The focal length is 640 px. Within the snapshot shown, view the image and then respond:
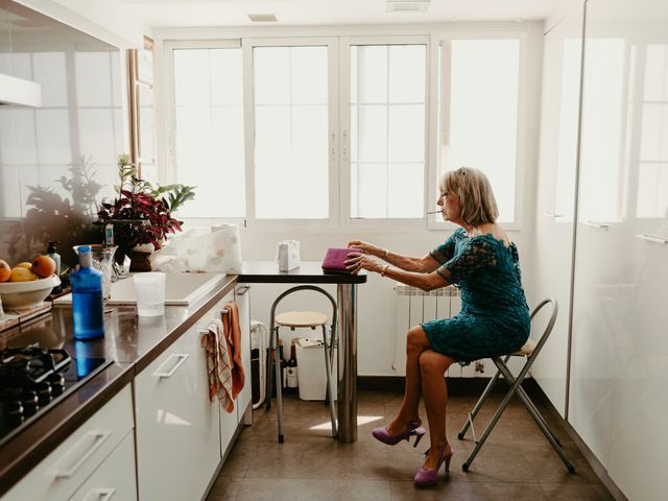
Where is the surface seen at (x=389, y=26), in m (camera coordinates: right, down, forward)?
(0.34, -1.36, 3.88)

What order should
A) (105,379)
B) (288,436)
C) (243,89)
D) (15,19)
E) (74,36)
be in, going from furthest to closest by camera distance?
(243,89), (288,436), (74,36), (15,19), (105,379)

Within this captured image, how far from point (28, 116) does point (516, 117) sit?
2757 mm

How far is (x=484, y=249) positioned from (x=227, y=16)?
6.73 feet

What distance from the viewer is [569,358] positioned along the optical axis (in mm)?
3199

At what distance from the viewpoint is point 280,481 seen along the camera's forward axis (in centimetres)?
290

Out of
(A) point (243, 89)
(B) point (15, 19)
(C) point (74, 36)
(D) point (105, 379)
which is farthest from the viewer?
(A) point (243, 89)

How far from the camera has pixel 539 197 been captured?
385 cm

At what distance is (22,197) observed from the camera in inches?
91.7

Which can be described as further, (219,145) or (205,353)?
(219,145)

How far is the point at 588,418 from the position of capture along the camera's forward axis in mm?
2941

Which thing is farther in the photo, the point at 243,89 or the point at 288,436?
the point at 243,89

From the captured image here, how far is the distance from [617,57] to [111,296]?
2255 mm

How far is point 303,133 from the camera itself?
403cm

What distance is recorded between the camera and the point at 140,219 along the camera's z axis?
114 inches

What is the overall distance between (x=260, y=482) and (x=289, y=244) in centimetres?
112

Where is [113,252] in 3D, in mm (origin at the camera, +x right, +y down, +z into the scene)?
(-846, 6, 2441)

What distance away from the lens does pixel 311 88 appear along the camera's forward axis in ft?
13.1

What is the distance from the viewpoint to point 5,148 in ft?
7.29

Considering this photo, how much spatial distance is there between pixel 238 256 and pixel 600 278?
167 cm

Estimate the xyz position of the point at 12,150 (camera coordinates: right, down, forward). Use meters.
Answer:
(-1.14, -0.35, 2.26)

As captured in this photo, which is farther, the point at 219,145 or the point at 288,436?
the point at 219,145

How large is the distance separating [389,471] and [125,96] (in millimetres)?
2381
